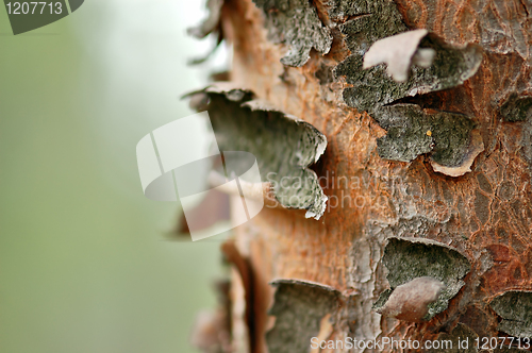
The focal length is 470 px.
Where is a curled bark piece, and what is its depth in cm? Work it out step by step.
Position in the image: (419, 79)
Edge pixels: (344, 91), (481, 57)
Span in the image = sqrt((481 - 344)**2 + (91 - 57)**2) = 141 px
Physical span ~ 4.9 cm
Distance = focal length * physical span / span in the image = 470 * 4.9 / 141 = 16.3 cm
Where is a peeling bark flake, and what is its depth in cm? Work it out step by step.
Position in the image: (417, 267)
Edge pixels: (373, 305), (464, 256)
Span in the image = sqrt((464 - 373)**2 + (305 - 256)**2) = 103 px
Physical span ~ 3.7 cm
Distance = focal length * physical span / span in the image = 470 * 3.7 / 103 = 16.9 cm
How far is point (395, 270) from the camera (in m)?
0.174
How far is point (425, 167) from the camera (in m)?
0.169
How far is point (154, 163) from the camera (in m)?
0.245
